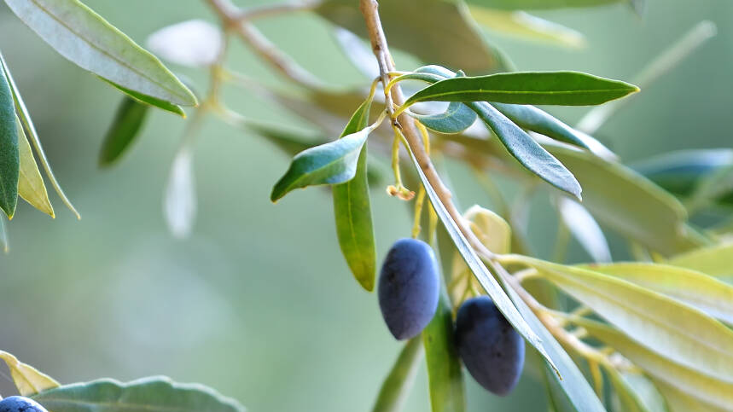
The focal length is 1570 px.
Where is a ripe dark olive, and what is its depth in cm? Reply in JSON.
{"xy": [408, 287], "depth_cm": 31.4}
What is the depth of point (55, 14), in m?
0.304
